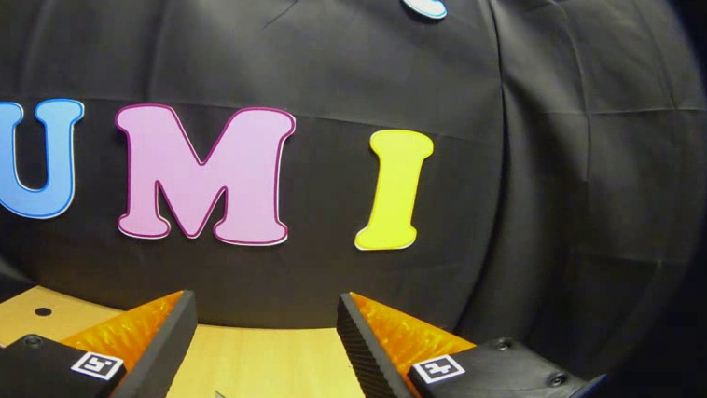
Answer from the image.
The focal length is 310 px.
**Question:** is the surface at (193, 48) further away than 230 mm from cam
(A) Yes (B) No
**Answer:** (A)

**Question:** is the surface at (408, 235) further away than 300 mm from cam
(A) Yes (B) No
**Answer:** (A)

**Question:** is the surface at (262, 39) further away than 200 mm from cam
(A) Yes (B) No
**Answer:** (A)

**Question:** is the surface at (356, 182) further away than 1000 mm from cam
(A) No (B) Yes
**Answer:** (A)

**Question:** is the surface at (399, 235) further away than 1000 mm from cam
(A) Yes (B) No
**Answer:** (B)

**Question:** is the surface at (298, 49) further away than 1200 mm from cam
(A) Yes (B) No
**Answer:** (B)

